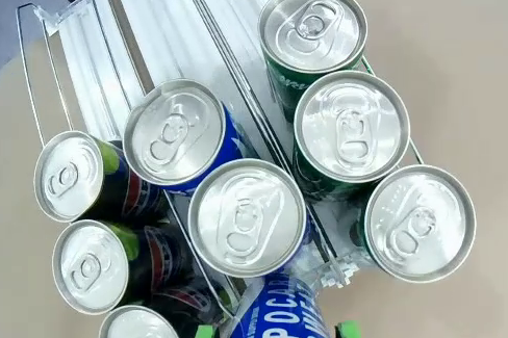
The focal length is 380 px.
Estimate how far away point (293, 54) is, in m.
0.163
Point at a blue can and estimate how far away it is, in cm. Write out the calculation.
Pixel: (181, 134)
Edges: (131, 168), (225, 107)
Size in pixels = sqrt((225 - 131)**2 + (168 - 107)**2) = 112 px
True size ~ 5.2 cm
Depth = focal length * true size / size in pixels = 380 * 5.2 / 112 = 17.6 cm
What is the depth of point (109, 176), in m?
0.192
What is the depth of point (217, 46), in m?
0.302
